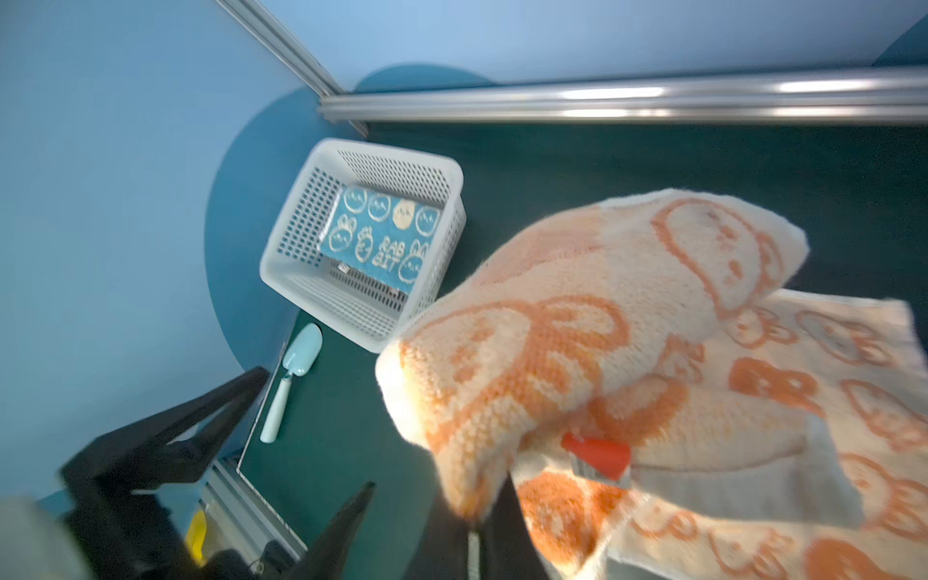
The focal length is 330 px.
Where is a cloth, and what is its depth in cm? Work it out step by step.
Position in the image: (382, 228)
Opposite edges: (363, 272), (393, 196)
Size in the image = √((393 − 363)² + (272 − 196)²) = 82 px
Physical size ≈ 13.2 cm
Distance from the camera = focal length × physical size ÷ size in the image = 330 × 13.2 ÷ 82 = 53.1 cm
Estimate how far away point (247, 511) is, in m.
0.573
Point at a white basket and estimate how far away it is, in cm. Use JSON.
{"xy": [388, 170], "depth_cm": 54.5}
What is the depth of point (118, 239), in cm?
47.0
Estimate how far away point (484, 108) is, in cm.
50.8
